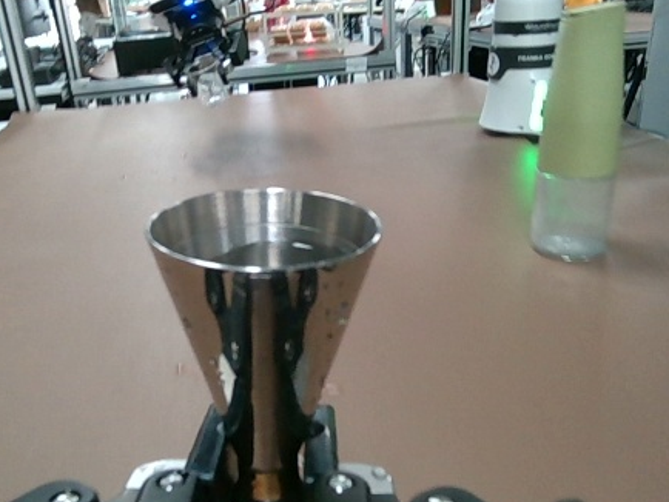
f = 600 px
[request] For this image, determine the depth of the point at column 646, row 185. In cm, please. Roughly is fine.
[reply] ~78 cm.
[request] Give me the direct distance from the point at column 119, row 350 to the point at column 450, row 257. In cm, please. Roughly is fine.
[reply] ~33 cm.
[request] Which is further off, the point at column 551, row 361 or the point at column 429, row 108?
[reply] The point at column 429, row 108.
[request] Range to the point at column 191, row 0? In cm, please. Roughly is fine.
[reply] ~89 cm.
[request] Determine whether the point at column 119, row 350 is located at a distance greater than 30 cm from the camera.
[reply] Yes.
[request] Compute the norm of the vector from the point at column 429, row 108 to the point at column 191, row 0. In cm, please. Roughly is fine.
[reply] ~59 cm.
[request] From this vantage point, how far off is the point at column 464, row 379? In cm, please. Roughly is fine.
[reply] ~43 cm.
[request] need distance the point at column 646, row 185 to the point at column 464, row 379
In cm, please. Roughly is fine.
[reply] ~50 cm.
